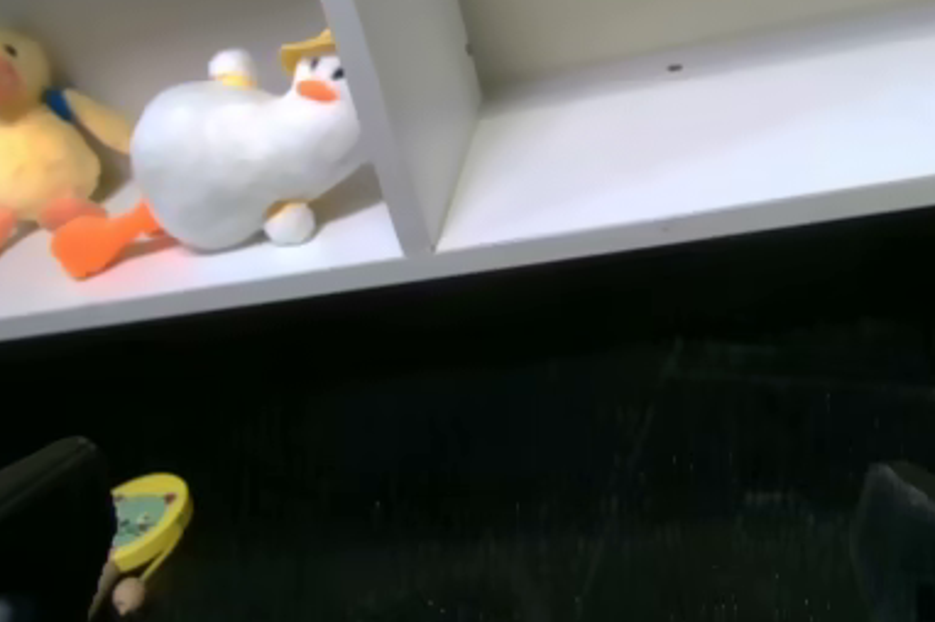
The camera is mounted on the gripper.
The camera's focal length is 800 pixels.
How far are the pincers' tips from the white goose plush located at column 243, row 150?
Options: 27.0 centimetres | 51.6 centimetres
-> 27.0 centimetres
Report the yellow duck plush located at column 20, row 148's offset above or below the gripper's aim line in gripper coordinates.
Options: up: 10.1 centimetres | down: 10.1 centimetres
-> down: 10.1 centimetres
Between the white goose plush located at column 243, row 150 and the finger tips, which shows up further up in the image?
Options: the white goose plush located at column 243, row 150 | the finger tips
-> the white goose plush located at column 243, row 150
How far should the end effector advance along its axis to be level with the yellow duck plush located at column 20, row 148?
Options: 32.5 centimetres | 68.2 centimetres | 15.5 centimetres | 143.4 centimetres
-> 32.5 centimetres
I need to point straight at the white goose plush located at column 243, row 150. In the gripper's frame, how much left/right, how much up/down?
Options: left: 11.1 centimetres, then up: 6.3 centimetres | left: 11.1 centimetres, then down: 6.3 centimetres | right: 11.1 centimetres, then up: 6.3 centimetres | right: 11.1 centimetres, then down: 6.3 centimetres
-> left: 11.1 centimetres, then down: 6.3 centimetres
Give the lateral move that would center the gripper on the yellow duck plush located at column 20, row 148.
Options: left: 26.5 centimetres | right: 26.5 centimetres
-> left: 26.5 centimetres
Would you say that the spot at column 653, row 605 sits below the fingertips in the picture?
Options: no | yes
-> yes
